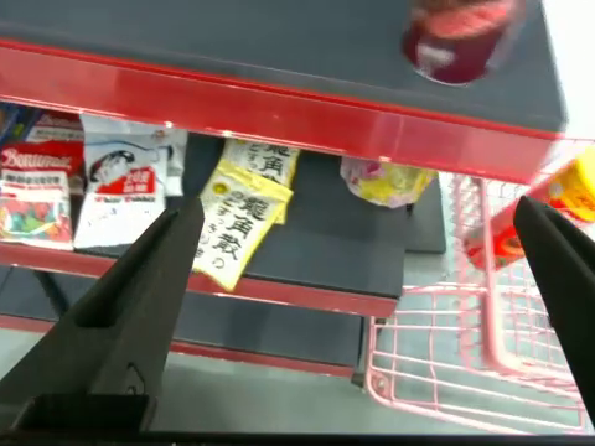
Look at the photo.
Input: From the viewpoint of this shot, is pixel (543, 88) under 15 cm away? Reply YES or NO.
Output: NO
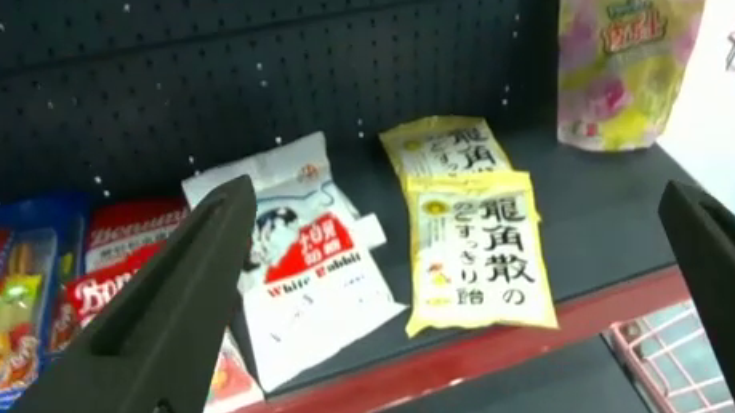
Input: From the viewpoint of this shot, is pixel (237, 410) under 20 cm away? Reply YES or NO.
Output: NO
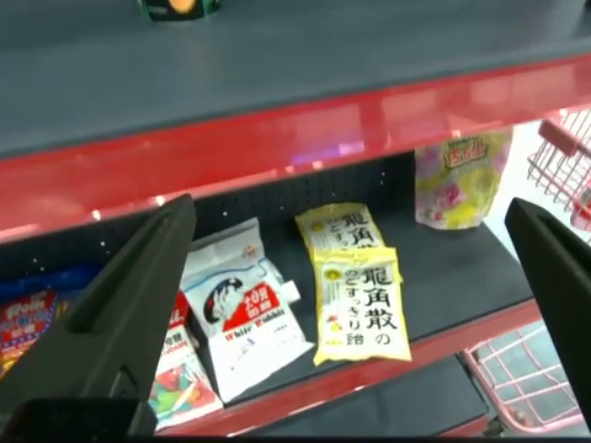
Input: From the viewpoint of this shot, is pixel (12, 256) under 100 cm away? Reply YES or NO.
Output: YES
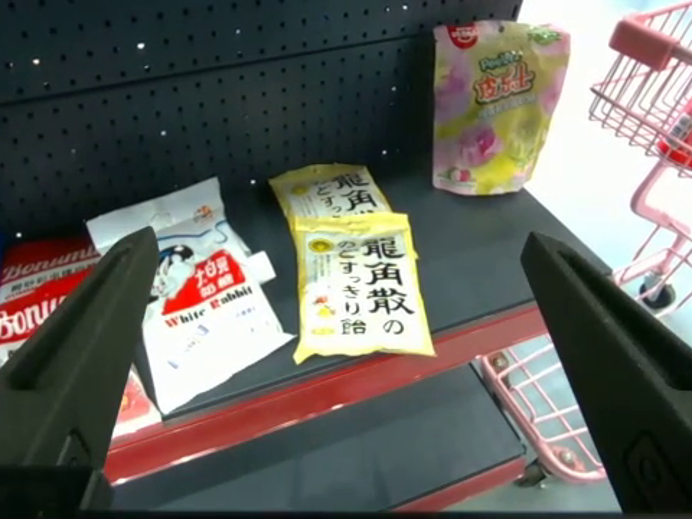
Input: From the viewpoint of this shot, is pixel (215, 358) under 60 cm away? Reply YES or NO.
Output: YES
